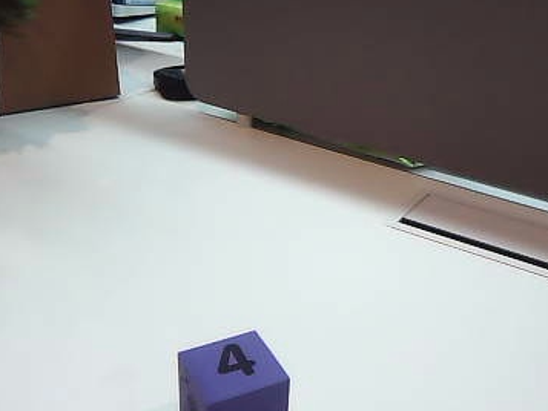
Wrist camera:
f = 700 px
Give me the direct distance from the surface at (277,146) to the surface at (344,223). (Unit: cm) 22.9
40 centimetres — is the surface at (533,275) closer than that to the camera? Nope
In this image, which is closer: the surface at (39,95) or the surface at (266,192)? surface at (266,192)
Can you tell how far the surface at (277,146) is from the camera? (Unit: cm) 97.2
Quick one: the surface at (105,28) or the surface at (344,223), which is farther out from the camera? surface at (105,28)
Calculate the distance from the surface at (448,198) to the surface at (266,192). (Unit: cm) 22.6
